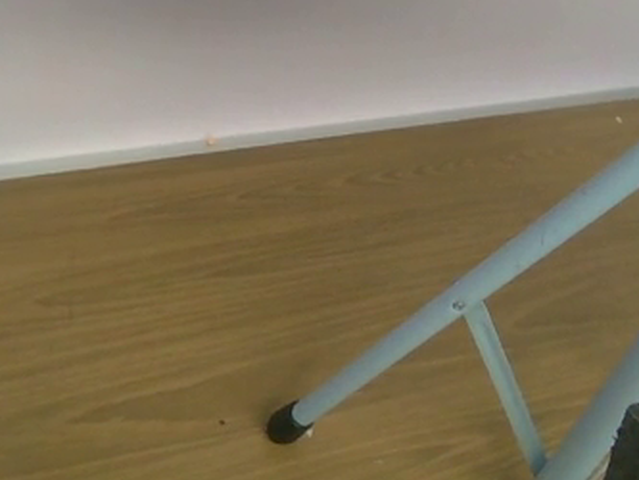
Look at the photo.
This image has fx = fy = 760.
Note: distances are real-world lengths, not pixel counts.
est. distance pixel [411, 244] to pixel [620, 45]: 15.2 in
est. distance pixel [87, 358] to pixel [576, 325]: 13.3 in
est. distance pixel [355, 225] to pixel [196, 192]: 4.9 in
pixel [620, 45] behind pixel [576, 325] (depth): 9.7 in
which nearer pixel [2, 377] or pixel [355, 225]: pixel [2, 377]
